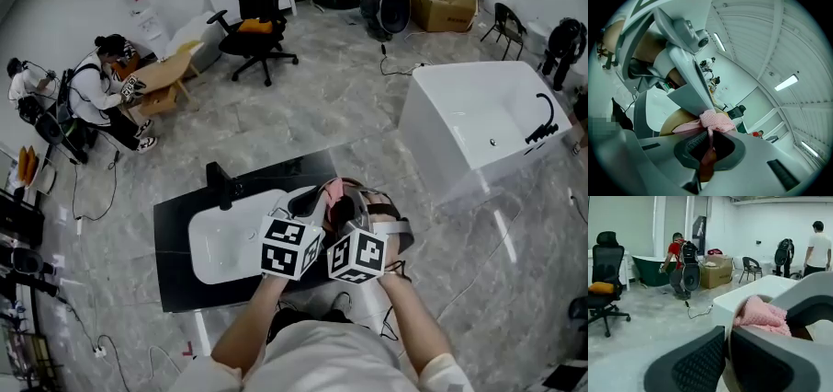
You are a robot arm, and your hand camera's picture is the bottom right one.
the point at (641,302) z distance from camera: 7.8 ft
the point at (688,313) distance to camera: 7.3 ft
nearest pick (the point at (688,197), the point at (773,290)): The point at (773,290)
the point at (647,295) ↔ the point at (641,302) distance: 1.0 ft
